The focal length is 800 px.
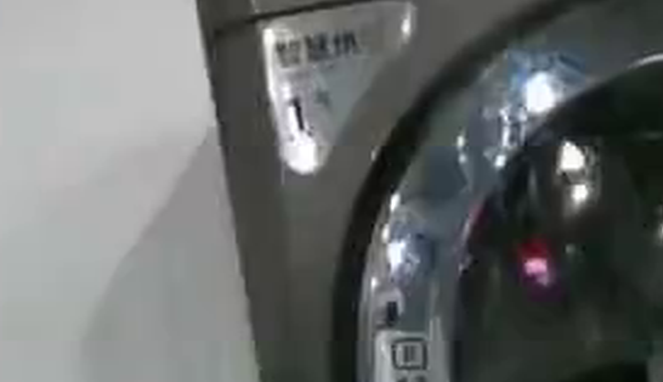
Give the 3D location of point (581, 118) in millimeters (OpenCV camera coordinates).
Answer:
(202, -58, 659)

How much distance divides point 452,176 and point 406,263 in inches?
3.02

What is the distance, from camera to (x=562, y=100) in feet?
2.093

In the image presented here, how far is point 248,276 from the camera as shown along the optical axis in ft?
2.097

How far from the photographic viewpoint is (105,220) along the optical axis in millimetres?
1346

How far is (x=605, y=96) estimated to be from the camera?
2.144 feet

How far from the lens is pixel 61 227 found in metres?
1.339

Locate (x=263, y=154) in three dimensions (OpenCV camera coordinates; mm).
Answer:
(-54, -28, 638)

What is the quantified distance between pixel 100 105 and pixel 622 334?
0.990 m

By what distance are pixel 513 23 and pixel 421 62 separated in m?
0.080

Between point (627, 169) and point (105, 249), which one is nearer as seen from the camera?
point (627, 169)

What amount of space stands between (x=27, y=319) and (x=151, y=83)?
44.9cm

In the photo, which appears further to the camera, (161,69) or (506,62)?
(161,69)

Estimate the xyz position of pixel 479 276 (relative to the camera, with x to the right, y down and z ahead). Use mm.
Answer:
(117, 68, 633)

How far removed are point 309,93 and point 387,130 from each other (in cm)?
6.7

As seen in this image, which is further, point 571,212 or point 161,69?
point 161,69

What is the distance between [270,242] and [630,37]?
0.327 meters

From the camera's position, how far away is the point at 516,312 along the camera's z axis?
2.140 feet

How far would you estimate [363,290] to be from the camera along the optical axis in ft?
2.022

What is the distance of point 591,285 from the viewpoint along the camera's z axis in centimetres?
67.4

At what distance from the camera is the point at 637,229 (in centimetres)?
68.3
